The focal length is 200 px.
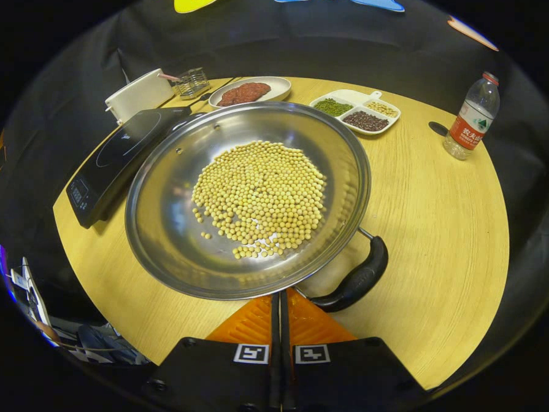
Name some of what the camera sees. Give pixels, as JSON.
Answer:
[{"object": "black handle", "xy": [355, 280]}, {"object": "pot", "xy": [248, 198]}]

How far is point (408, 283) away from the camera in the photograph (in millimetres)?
167

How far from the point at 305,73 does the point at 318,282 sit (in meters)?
0.630

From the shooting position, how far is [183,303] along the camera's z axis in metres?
0.191

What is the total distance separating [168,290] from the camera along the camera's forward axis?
202mm

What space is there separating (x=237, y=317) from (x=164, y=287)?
16.7 centimetres

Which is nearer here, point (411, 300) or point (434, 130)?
point (411, 300)

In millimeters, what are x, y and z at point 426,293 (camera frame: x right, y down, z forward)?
(172, 112, 154)

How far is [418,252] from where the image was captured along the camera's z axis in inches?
7.24

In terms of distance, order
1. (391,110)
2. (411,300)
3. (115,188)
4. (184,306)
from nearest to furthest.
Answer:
(411,300) < (184,306) < (115,188) < (391,110)

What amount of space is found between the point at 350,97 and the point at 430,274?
41.9 cm

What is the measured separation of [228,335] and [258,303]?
1.53 inches

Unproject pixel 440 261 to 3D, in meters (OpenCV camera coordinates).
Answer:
(0.202, 0.076, 0.169)

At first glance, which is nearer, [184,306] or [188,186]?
[184,306]

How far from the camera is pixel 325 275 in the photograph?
0.632 ft

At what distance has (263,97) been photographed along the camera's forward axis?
42.3 cm

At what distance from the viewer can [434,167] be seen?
24.3cm

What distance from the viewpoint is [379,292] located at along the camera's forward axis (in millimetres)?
171
